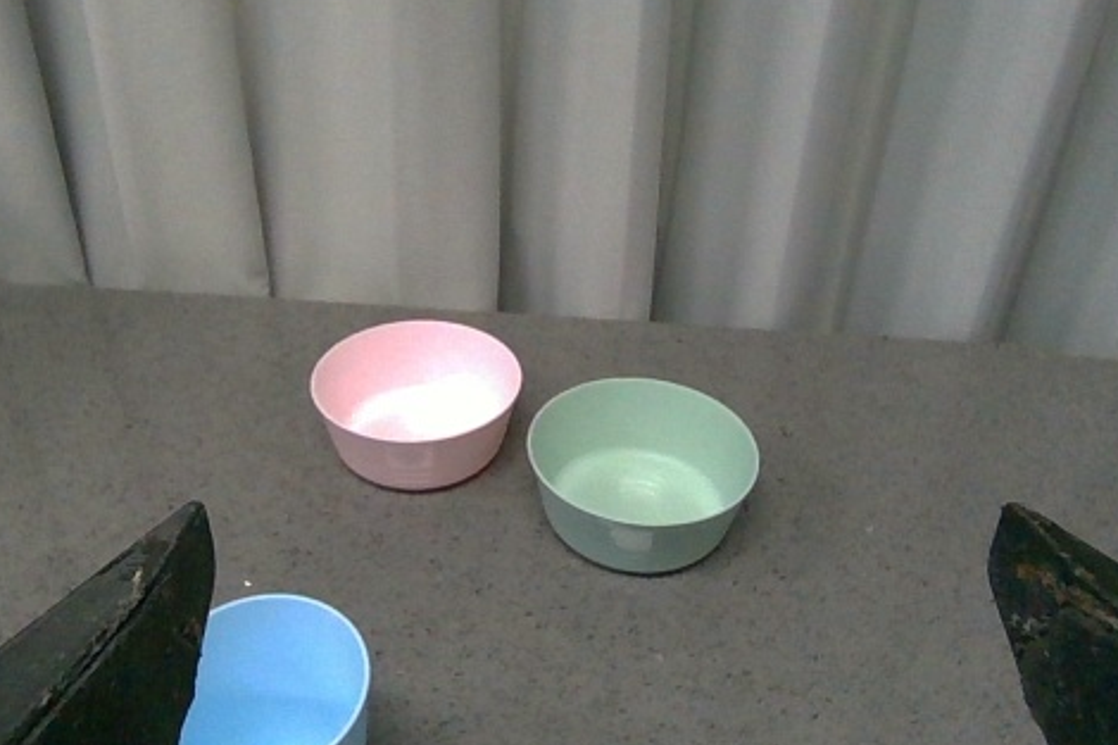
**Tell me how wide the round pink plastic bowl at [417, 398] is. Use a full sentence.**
The real width of the round pink plastic bowl at [417, 398] is roughly 11.2 centimeters.

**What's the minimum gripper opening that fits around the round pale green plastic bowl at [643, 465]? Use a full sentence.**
The round pale green plastic bowl at [643, 465] is approximately 11.3 centimeters in width.

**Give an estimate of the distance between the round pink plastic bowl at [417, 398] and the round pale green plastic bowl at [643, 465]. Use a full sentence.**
From the round pink plastic bowl at [417, 398] to the round pale green plastic bowl at [643, 465] it is 14.8 centimeters.

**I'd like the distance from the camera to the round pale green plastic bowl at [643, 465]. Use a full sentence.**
From the viewpoint of this photo, the round pale green plastic bowl at [643, 465] is 53.5 centimeters away.

